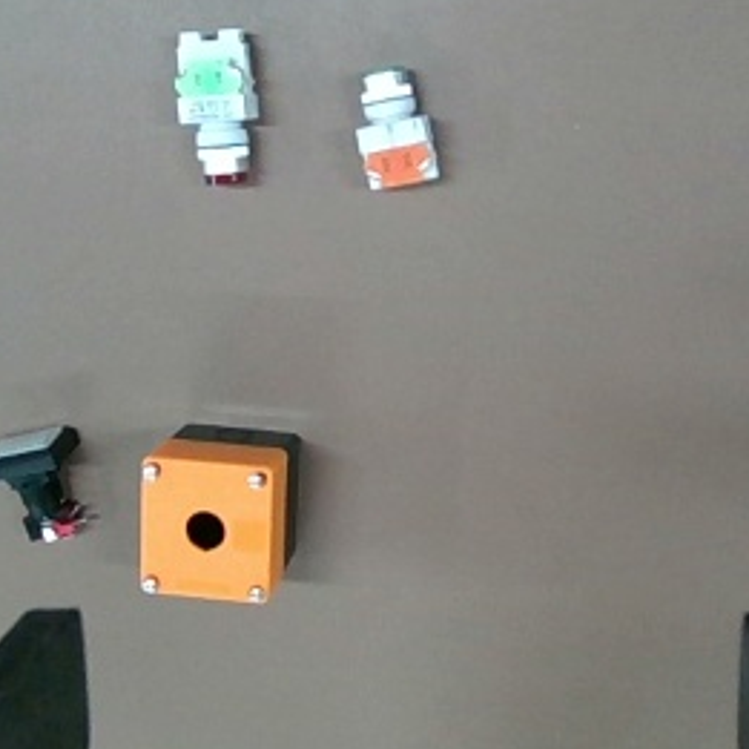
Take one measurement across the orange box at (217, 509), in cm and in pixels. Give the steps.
Physical span ≈ 9.2 cm
Edges: (213, 597), (222, 428)
Span in the image = √((222 − 213)² + (597 − 428)²) = 169 px
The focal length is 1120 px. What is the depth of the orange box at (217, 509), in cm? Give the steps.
Depth = focal length × physical span ÷ span in the image = 1120 × 9.2 ÷ 169 = 61.0 cm
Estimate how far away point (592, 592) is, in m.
0.648
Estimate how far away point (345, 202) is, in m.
0.625
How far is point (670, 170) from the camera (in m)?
0.610
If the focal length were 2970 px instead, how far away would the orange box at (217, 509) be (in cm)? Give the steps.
Depth = focal length × physical span ÷ span in the image = 2970 × 9.2 ÷ 169 = 161.7 cm
